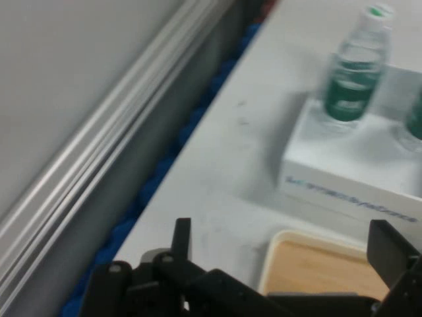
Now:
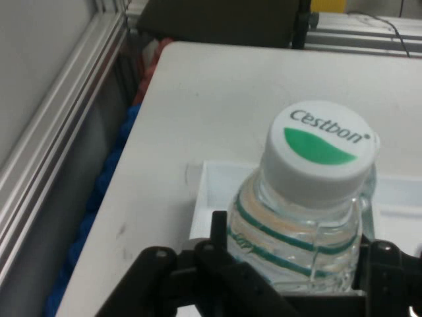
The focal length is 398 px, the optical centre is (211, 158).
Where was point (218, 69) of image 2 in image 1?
out of view
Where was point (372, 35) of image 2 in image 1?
out of view
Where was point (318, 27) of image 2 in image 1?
out of view
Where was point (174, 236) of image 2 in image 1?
[282, 107]
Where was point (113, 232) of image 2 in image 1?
[232, 95]
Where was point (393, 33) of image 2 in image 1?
out of view
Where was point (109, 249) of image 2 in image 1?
[228, 106]
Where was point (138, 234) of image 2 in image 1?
[252, 100]
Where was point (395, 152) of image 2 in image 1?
out of view
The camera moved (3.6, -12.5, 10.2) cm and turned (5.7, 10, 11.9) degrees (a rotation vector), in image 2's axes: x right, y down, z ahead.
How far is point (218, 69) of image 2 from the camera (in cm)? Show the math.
Same point in image 1: out of view, so can't triangulate
Estimated depth ≈ 70.4 cm
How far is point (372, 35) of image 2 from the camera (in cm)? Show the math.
Same point in image 1: out of view, so can't triangulate
Estimated depth ≈ 78.3 cm
